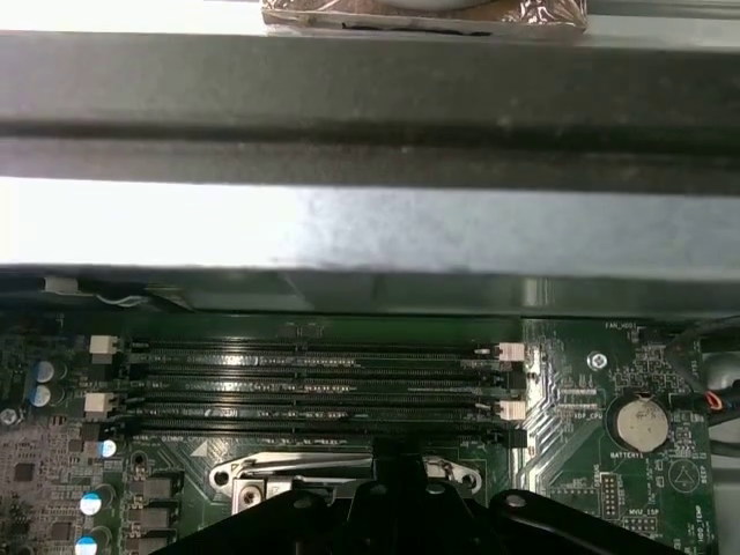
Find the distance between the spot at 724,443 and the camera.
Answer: Roughly 19.2 cm
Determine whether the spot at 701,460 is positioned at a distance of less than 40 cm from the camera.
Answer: Yes
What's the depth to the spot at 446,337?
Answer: Roughly 18.0 cm
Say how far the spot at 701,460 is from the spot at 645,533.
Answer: Roughly 3.6 cm
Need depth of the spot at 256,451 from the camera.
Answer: Roughly 17.4 cm
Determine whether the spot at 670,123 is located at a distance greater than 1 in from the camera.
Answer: Yes
